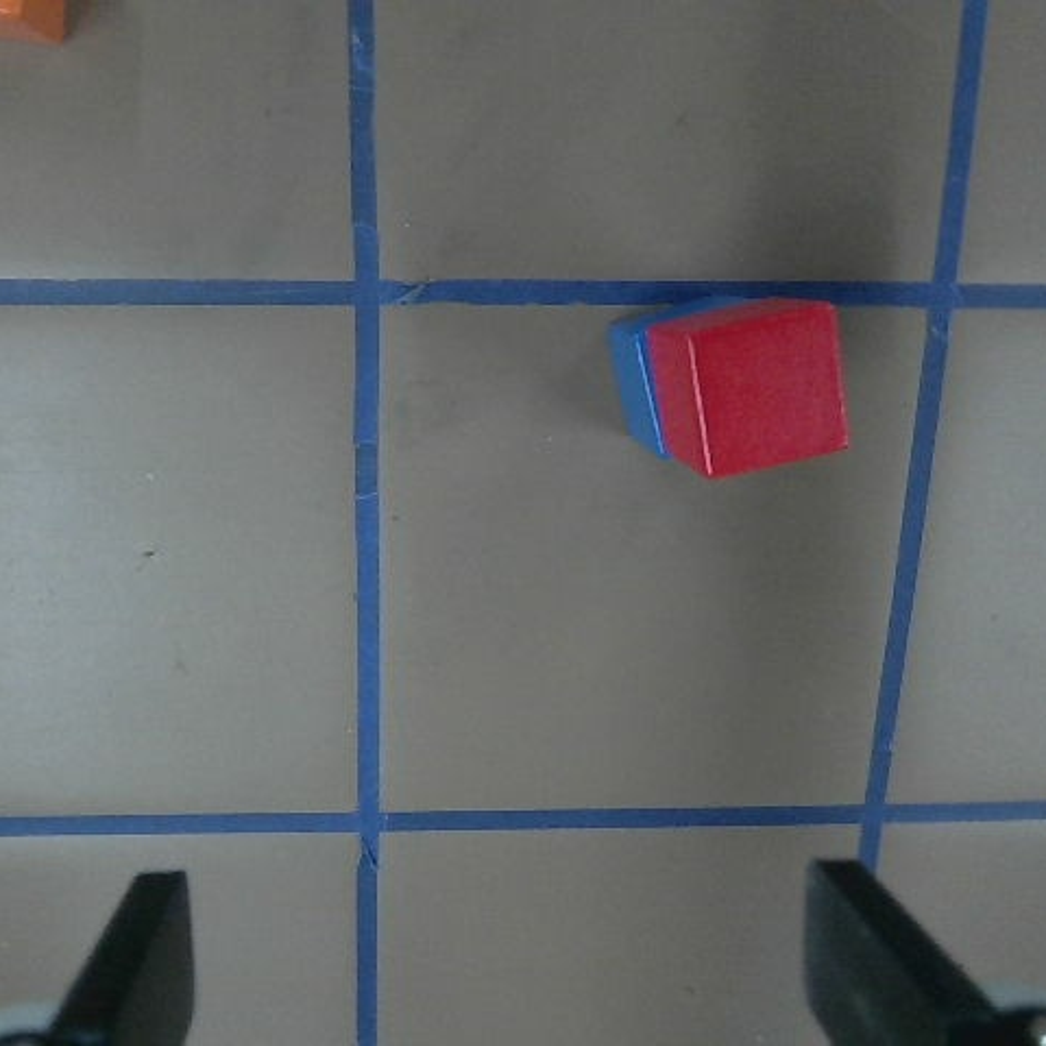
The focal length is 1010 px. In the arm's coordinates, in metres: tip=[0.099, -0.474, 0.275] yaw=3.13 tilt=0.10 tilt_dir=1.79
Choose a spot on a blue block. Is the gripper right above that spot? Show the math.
Blue block: at (626, 332)
Spot straight below the gripper: (430, 535)
Error right in the picture ≈ 0.075 m
Error up in the picture ≈ 0.085 m
Picture right, in the arm's axes = (cos(yaw), sin(yaw)) = (cos(3.13), sin(3.13)) = (-1.000, 0.012)
Picture up, in the arm's axes = (-sin(yaw), cos(yaw)) = (-0.012, -1.000)
Move = error right × picture right + error up × picture up = 0.075 × (-1.000, 0.012) + 0.085 × (-0.012, -1.000) = (-0.076, -0.084) m
New position = tip + move = (0.099, -0.474) + (-0.076, -0.084) = (0.023, -0.558) m
Length of the move = √((-0.076)² + (-0.084)²) = 0.113 m
Lined up (within 0.02 m)? 0.113 ≥ 0.02, so no
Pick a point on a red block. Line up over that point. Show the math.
Red block: at (748, 375)
Spot straight below the gripper: (430, 535)
Error right in the picture ≈ 0.102 m
Error up in the picture ≈ 0.071 m
Picture right, in the arm's axes = (cos(yaw), sin(yaw)) = (cos(3.13), sin(3.13)) = (-1.000, 0.012)
Picture up, in the arm's axes = (-sin(yaw), cos(yaw)) = (-0.012, -1.000)
Move = error right × picture right + error up × picture up = 0.102 × (-1.000, 0.012) + 0.071 × (-0.012, -1.000) = (-0.103, -0.070) m
New position = tip + move = (0.099, -0.474) + (-0.103, -0.070) = (-0.004, -0.544) m
Length of the move = √((-0.103)² + (-0.070)²) = 0.125 m
Lined up already (within 0.02 m)? 0.125 ≥ 0.02, so no
